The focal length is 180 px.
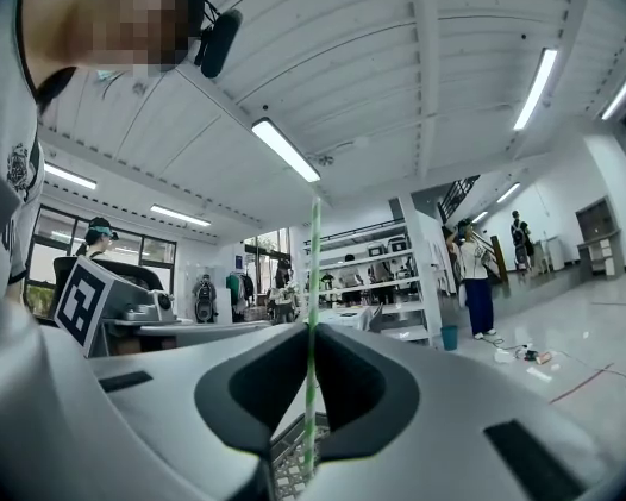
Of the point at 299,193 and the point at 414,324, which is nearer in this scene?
the point at 414,324

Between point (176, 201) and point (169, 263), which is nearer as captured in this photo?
point (176, 201)

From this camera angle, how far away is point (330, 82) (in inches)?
45.91

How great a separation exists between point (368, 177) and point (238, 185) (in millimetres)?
2093

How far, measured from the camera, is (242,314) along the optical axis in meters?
4.537

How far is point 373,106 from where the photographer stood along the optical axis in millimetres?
1433

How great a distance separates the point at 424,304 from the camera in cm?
213.2

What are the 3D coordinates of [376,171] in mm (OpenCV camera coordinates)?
(1019, -1241, 2602)

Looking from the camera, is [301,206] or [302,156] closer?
[302,156]

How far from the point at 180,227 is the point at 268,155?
3234mm

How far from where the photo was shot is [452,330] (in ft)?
5.191

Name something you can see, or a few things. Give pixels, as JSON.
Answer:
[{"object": "straw", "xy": [313, 321]}]

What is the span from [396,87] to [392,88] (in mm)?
51

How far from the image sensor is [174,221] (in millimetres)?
3406

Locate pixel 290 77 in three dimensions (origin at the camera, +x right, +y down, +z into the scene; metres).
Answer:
(-0.192, -1.411, 1.093)

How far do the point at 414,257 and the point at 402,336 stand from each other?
108.8 centimetres

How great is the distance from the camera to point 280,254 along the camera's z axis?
217.28 inches

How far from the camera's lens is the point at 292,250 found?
18.425 feet
